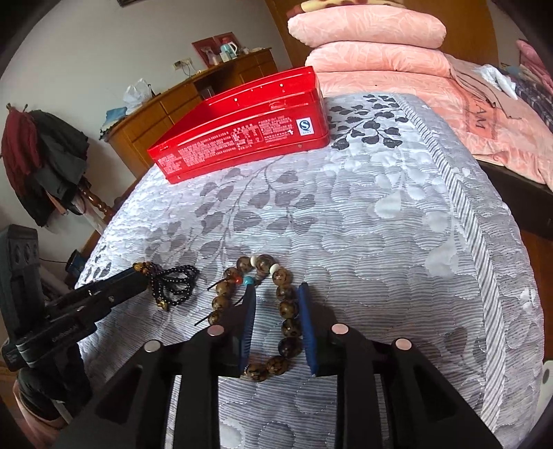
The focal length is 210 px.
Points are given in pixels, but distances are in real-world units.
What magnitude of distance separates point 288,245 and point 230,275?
0.047m

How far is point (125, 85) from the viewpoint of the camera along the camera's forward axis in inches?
47.53

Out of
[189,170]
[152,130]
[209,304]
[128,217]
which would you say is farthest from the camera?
[152,130]

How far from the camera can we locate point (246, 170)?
0.241 metres

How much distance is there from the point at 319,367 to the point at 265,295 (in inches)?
2.94

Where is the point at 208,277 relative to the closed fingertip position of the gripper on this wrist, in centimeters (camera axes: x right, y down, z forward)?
(-5.5, -0.3, 3.1)

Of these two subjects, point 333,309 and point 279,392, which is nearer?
point 279,392

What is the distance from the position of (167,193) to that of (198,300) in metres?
0.207

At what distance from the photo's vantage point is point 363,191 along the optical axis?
0.528ft

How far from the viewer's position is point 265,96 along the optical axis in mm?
369

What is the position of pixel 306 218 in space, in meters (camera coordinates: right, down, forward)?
(0.023, -0.014, 0.165)

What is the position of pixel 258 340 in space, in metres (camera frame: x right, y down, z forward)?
(-0.011, 0.063, 0.117)

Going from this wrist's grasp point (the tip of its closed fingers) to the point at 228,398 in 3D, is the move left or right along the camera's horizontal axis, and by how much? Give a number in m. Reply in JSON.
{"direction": "left", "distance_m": 0.030}

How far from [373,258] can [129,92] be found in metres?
1.900

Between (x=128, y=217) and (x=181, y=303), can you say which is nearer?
(x=181, y=303)

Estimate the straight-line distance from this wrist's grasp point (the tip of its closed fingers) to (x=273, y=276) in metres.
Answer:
0.012

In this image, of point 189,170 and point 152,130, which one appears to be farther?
point 152,130

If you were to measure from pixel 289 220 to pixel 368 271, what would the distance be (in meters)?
0.076

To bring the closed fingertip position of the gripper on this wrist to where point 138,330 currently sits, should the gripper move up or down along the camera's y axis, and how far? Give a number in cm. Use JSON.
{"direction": "down", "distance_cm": 4.8}

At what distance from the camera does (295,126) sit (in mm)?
206

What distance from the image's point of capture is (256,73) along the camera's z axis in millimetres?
1966

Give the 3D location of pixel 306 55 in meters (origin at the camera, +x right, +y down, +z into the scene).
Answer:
(0.533, -3.252, 2.782)

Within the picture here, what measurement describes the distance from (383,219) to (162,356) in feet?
0.498

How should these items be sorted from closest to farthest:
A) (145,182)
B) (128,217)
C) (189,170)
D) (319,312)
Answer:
(319,312)
(189,170)
(128,217)
(145,182)

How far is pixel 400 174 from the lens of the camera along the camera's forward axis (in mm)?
159

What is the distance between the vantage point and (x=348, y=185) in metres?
0.171

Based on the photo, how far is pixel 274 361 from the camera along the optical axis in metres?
0.100
